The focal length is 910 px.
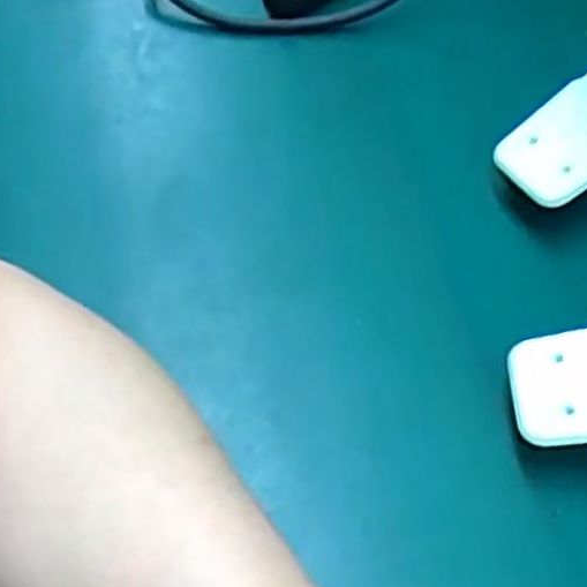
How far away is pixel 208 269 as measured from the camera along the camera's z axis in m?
0.39

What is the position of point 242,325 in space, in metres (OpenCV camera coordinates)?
(-0.021, 0.013, 0.376)

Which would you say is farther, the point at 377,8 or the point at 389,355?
the point at 377,8

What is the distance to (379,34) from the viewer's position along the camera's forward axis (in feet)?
1.54

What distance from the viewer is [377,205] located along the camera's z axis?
1.364ft

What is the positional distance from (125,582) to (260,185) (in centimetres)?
22.1

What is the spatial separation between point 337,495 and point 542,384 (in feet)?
0.28

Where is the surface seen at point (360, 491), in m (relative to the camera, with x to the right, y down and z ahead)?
(0.024, 0.072, 0.336)

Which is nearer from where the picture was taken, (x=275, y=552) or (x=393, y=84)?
(x=275, y=552)

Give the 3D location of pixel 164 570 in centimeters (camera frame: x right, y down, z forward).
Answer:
(-3.3, 7.0, 23.4)

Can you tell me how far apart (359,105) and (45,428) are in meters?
0.25

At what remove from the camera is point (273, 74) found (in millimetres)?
460

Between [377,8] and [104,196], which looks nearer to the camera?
[104,196]

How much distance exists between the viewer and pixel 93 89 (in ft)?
1.50

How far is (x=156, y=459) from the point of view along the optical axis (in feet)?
0.82

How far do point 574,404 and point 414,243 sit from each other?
0.382 ft

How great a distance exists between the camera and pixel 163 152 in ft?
1.41

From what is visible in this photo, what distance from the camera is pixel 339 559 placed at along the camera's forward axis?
1.060 ft

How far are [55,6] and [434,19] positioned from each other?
0.691ft

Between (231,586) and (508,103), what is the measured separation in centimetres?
29.0

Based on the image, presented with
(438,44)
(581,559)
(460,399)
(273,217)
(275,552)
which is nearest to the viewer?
(275,552)

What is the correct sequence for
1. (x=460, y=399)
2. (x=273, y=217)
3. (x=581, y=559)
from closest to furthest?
(x=581, y=559)
(x=460, y=399)
(x=273, y=217)

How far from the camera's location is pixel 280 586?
24.0 centimetres
